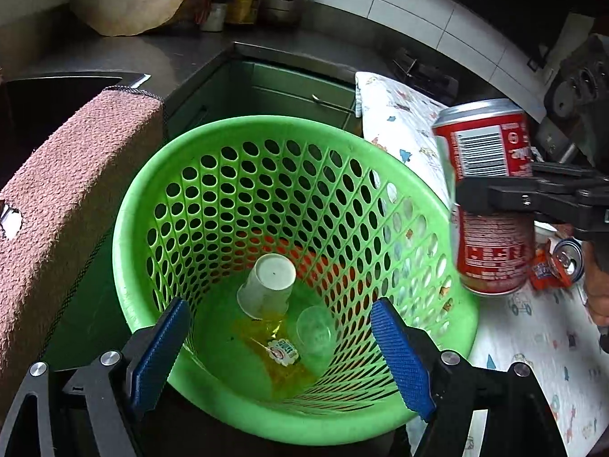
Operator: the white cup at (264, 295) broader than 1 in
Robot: Yep
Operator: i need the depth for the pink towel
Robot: 7.8 in
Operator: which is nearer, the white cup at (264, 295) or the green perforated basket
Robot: The green perforated basket
